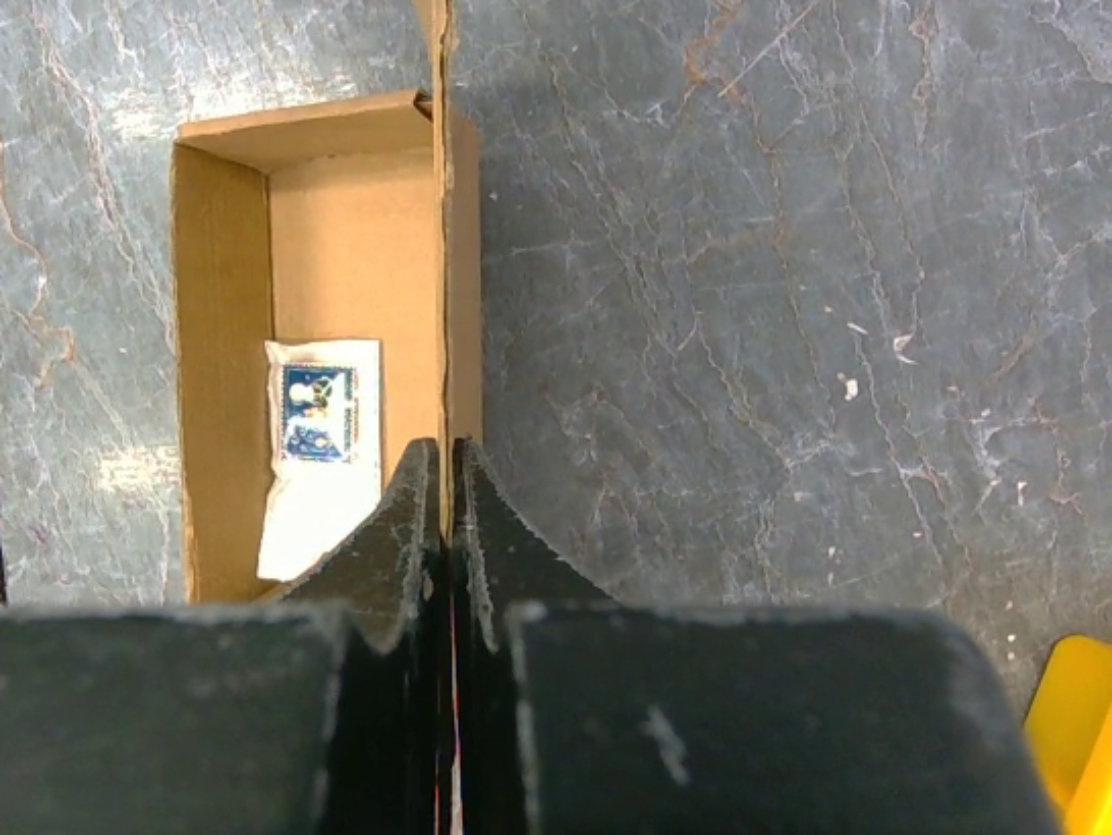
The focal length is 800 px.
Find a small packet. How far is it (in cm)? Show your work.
Location: (322, 387)
Opposite edges: (274, 458), (380, 461)
Span in the image = √((380 - 274)² + (461 - 458)²) = 106 px
Physical span ≈ 4.3 cm
Depth = focal length · physical span / span in the image = 800 · 4.3 / 106 = 32.5 cm
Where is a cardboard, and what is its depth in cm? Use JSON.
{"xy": [326, 218], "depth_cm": 30.8}
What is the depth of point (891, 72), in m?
0.294
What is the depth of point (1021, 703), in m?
0.310
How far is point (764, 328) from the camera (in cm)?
30.5
